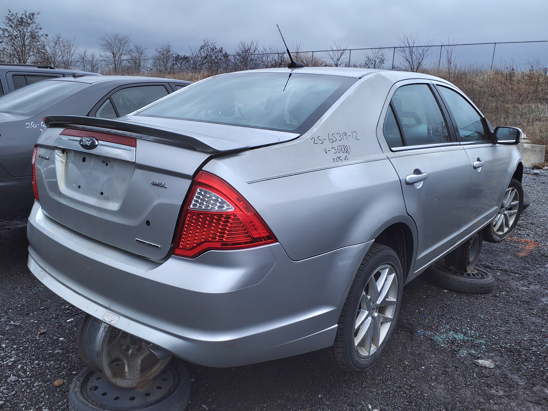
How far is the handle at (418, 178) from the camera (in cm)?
209.4
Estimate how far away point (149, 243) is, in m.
1.435
